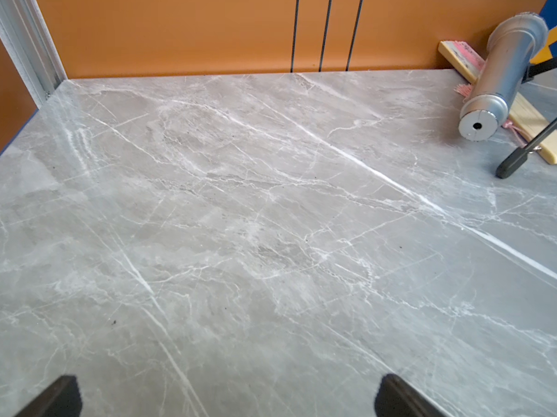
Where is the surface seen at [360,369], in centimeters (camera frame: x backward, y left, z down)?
(-17.2, -4.2, 8.0)

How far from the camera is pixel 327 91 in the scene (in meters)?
0.364

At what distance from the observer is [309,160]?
11.17 inches

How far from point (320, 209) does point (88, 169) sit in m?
0.208

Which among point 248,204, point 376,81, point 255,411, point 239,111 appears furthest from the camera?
point 376,81

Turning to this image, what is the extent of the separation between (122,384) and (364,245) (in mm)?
170

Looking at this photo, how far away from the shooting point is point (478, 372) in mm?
177

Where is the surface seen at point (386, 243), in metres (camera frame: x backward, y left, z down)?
(-0.228, -0.072, 0.023)

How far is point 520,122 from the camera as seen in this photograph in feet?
1.048

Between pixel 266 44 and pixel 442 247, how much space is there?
1.029 feet

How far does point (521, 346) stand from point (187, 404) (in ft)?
0.590

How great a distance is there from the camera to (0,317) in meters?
0.170

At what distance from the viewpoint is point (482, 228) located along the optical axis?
24.3 cm

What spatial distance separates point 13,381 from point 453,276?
0.872ft

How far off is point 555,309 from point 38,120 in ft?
1.511

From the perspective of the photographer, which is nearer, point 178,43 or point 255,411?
point 255,411

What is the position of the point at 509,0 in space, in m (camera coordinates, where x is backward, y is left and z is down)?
(-0.402, -0.254, -0.220)

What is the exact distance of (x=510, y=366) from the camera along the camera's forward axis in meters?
0.181

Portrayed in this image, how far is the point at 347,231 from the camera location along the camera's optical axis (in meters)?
0.233

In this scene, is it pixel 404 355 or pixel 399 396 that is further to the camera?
pixel 404 355

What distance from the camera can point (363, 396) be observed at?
163 millimetres

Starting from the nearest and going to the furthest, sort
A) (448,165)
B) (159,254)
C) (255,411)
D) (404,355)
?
(255,411) → (404,355) → (159,254) → (448,165)

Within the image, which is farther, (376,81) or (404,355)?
(376,81)
